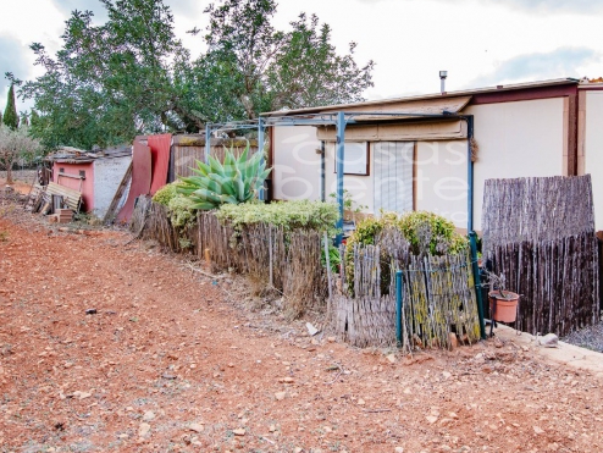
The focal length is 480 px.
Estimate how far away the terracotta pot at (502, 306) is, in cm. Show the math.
Endpoints: (505, 290), (505, 323)
Real size ≈ 30.4 cm
Size in the image = 323 - 290 = 33 px
Distance from the camera = focal length · real size / size in the image = 480 · 30.4 / 33 = 442.2 cm
